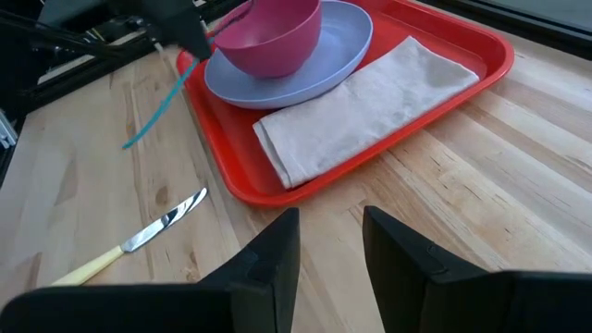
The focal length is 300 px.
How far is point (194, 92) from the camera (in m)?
0.463
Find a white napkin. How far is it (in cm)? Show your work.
Position in the image: (317, 132)
Edge pixels: (269, 158), (447, 59)
Apparent size = sqrt((447 - 269)^2 + (158 - 59)^2) = 204 px
Physical size ≈ 23.1 cm
Depth = focal length * physical size / apparent size = 300 * 23.1 / 204 = 34.0 cm
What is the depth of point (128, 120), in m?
0.504
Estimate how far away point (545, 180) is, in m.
0.249
